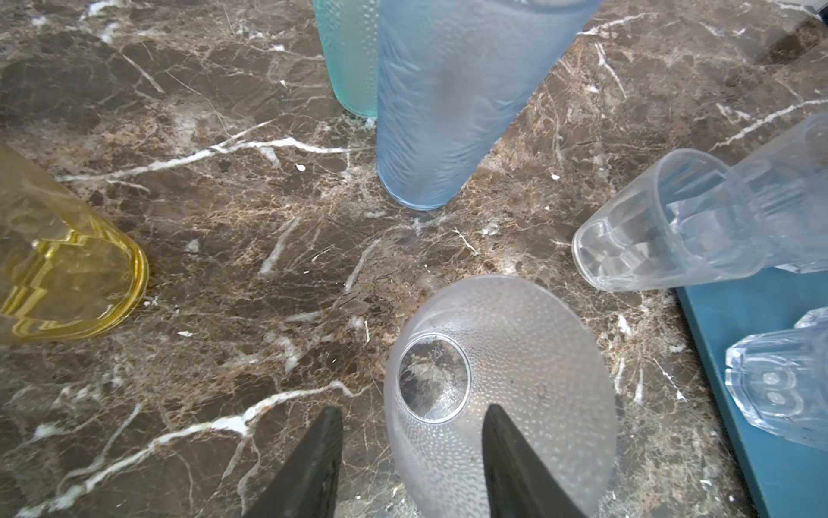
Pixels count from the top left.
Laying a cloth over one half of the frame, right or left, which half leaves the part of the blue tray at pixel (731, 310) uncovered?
left

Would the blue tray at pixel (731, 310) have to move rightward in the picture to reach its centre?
no

